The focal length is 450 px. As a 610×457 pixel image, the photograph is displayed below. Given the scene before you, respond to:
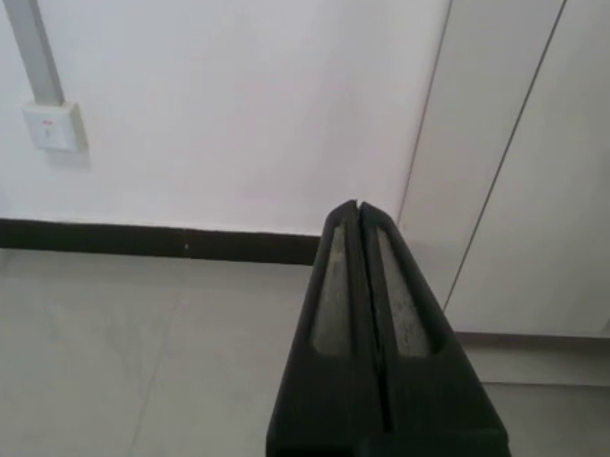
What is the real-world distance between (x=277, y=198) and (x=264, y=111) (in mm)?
137

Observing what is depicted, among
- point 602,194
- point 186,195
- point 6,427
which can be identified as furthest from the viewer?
point 186,195

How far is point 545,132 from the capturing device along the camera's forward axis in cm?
37.5

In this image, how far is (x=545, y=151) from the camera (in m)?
0.39

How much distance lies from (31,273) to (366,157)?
54.0 centimetres

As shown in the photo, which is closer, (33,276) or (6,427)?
(6,427)

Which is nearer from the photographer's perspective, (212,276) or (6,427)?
(6,427)

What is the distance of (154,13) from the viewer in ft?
1.77

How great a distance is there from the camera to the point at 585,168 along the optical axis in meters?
0.40

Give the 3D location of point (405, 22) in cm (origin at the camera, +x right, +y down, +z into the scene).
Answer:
(12.2, -25.0, 54.4)

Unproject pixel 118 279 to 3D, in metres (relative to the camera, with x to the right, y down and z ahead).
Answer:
(-0.289, 0.078, 0.703)

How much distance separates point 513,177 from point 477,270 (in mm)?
118

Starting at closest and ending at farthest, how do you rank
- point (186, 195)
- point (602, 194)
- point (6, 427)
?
point (602, 194), point (6, 427), point (186, 195)

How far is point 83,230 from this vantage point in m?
0.70

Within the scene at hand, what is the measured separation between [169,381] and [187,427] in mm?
69

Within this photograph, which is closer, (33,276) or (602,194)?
(602,194)

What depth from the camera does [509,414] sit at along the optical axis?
0.61 metres

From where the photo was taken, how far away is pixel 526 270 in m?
0.48

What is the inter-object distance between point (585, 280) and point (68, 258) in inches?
28.80

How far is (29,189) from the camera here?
669mm

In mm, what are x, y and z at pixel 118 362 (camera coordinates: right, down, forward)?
(-251, 180, 608)

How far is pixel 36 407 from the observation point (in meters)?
0.56

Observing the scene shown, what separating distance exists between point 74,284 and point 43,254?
8.7 cm
